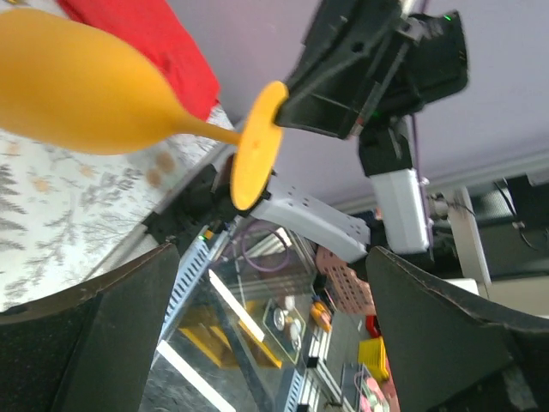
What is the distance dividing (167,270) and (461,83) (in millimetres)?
310

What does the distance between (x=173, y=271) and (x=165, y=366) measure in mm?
369

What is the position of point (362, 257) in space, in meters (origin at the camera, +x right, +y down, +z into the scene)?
(0.137, 0.075, 0.531)

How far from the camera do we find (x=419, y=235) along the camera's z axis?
47.4 cm

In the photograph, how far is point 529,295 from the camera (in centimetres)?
370.7

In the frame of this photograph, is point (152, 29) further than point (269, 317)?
No

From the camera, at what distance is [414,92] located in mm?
315

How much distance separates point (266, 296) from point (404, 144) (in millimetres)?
442

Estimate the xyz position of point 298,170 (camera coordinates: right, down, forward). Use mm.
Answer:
(55, -102, 846)

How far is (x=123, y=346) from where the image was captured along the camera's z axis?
0.097 metres

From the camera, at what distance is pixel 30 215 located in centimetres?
34.8

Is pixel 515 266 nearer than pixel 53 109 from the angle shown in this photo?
No

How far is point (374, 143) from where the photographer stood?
13.99 inches

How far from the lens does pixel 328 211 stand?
1.717 feet

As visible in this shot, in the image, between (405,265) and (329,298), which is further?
(329,298)

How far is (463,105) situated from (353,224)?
1.156 feet

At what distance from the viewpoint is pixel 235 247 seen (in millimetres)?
642

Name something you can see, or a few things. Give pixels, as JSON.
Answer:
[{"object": "glass", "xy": [87, 86]}]
